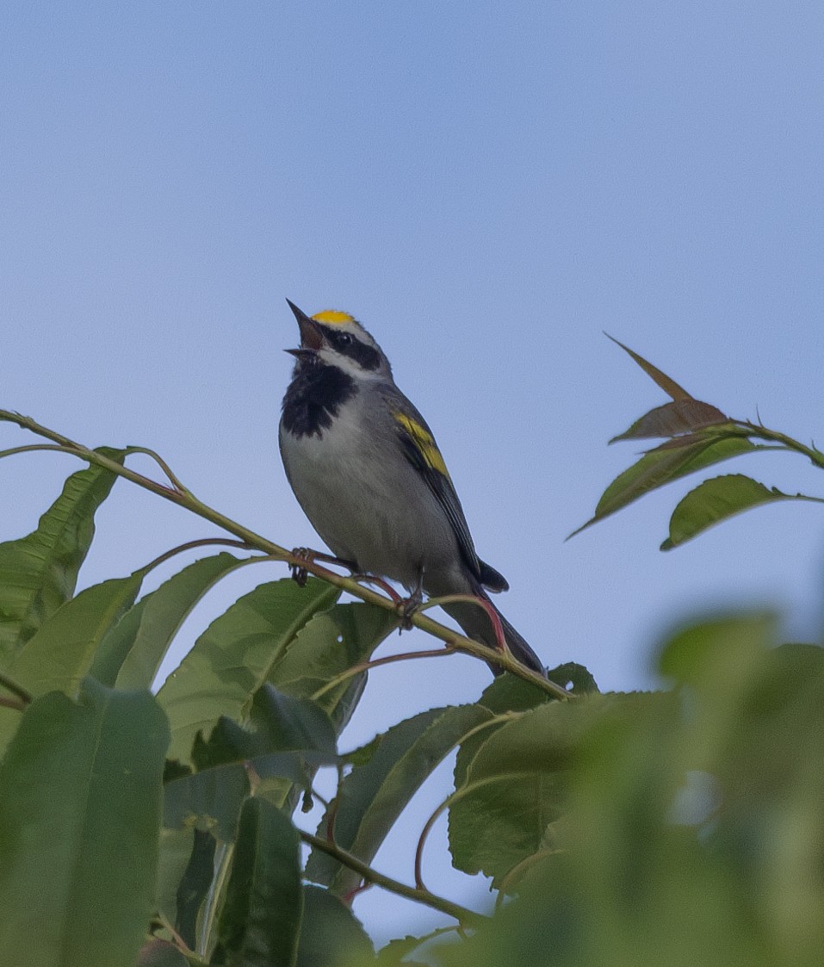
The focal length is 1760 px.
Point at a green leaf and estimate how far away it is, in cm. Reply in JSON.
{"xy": [387, 786], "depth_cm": 51.5}
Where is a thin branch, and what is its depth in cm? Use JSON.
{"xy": [393, 883], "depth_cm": 45.7}
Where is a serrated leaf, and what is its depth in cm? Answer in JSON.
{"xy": [237, 658], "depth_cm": 53.7}
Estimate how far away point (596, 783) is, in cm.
29.1
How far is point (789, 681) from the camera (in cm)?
30.6
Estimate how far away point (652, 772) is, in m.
0.292
